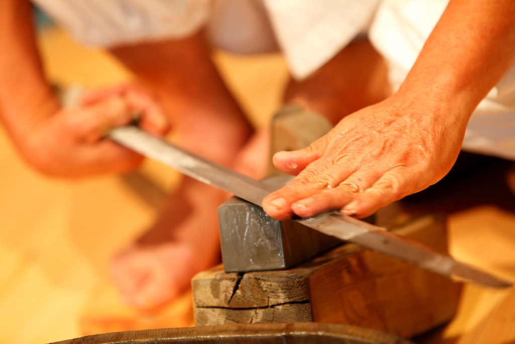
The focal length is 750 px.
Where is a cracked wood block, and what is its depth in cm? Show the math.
Position in the image: (336, 289)
Edge pixels: (193, 301), (459, 285)
Apparent size = √((459 - 193)² + (301 - 285)²) = 266 px
Physical size ≈ 24.0 cm
Depth = focal length × physical size / apparent size = 750 × 24.0 / 266 = 67.7 cm
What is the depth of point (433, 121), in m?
0.621
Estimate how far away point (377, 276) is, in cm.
70.5
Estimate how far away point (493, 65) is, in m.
0.659
